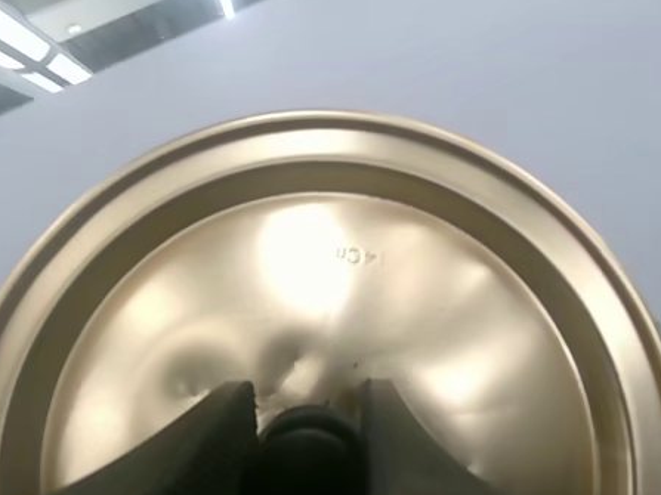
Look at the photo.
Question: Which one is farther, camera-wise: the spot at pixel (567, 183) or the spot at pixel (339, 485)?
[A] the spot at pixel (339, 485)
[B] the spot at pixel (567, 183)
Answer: [B]

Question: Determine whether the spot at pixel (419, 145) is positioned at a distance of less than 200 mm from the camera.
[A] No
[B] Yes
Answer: [B]

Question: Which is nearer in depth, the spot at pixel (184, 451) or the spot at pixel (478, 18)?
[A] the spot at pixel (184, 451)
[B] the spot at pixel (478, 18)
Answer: [A]

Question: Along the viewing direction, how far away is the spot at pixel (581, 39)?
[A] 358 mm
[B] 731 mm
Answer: [A]

